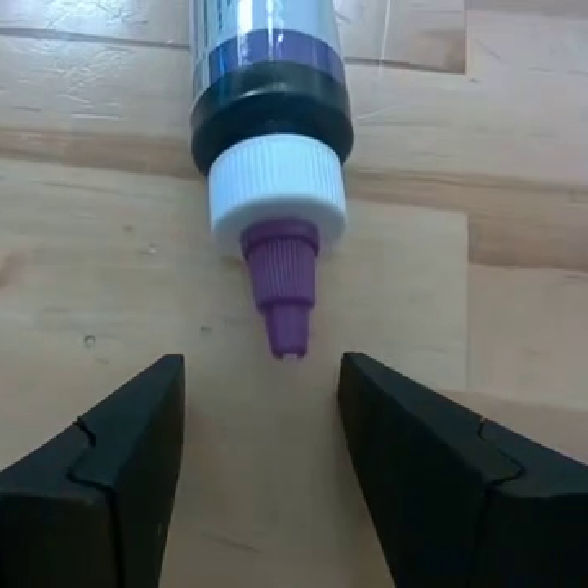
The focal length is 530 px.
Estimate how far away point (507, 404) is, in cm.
10.7
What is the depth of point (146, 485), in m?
0.071
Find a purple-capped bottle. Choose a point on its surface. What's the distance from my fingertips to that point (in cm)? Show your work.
Where the fingertips would meet: pixel (279, 384), depth ≈ 10.9 cm
Purple-capped bottle: pixel (271, 139), depth ≈ 9.9 cm
Forward = object depth - fingertip depth = 9.9 - 10.9 = -1.0 cm
Right of the fingertips ≈ -0.2 cm
Down from the fingertips ≈ -4.8 cm
Total distance = √(forward² + right² + down²) = √((-1.0)² + (-0.2)² + (-4.8)²) = 4.9 cm
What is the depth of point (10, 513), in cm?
3.5
